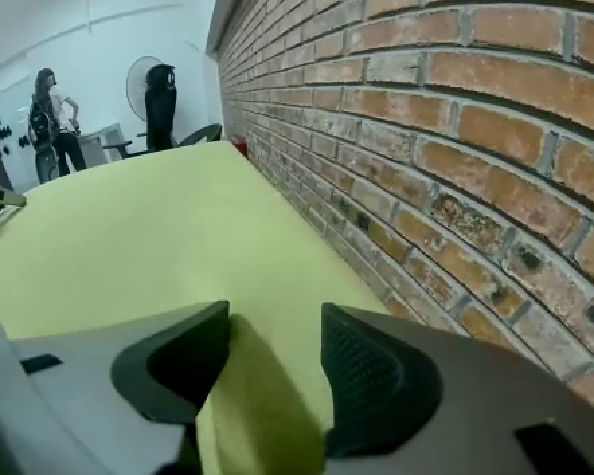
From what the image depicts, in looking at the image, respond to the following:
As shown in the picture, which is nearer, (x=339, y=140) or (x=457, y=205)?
(x=457, y=205)

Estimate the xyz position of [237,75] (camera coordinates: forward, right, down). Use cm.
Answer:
(112.9, -41.1, -114.7)

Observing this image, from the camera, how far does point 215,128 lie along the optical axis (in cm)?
129.9

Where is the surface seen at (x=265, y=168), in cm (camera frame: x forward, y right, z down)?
(105.3, -17.0, -37.7)

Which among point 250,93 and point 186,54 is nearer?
point 250,93

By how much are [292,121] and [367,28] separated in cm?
40.3

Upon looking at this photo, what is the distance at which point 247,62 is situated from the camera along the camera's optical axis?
853mm

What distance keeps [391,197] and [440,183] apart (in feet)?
0.334

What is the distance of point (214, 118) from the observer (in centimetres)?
235.5

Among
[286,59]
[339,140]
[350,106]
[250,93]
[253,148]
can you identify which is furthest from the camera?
[253,148]

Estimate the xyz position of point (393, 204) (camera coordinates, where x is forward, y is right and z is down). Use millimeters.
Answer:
(363, 181, -58)

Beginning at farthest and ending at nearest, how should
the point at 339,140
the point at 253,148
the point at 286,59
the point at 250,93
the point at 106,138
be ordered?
the point at 106,138
the point at 253,148
the point at 250,93
the point at 286,59
the point at 339,140

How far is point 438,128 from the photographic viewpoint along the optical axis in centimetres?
23.3

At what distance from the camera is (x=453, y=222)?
0.262m

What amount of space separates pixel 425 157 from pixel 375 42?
0.728ft

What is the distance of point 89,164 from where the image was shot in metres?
1.849

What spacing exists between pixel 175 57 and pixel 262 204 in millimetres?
3059

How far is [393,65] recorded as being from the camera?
9.68 inches

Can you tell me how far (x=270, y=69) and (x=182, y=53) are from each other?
2.357m

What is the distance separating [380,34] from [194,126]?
2863 mm

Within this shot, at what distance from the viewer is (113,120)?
5.857 ft

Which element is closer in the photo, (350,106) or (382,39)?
(382,39)

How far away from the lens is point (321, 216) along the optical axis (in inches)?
24.80
